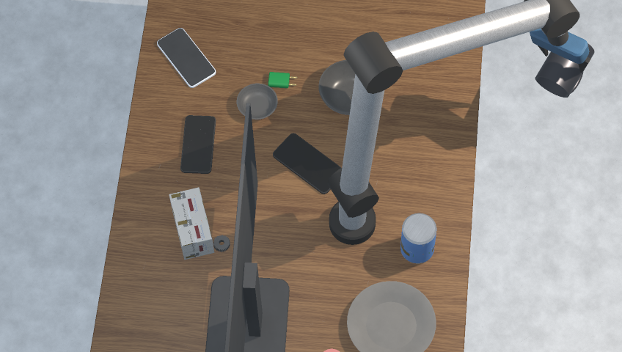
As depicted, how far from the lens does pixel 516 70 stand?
15.987ft

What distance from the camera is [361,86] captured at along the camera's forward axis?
10.409ft

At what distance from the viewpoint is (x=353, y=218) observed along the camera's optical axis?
143.52 inches

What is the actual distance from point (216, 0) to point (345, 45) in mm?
330

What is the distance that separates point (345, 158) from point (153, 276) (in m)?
0.546

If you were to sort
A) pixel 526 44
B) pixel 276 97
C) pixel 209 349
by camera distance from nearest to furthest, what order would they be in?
pixel 209 349 < pixel 276 97 < pixel 526 44

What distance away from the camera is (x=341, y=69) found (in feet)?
12.754

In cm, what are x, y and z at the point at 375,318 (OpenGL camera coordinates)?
(13.8, -30.7, -363.7)

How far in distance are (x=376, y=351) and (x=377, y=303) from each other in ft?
0.371

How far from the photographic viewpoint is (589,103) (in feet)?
15.819

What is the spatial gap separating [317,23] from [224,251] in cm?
61.9

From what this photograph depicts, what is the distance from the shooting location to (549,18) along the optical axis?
10.897 ft

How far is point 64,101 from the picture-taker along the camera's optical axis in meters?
4.846

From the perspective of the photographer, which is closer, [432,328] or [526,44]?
[432,328]

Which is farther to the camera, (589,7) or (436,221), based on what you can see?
(589,7)

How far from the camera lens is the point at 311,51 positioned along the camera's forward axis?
12.924 ft

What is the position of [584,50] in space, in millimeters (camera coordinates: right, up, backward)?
(563, 257, -3471)
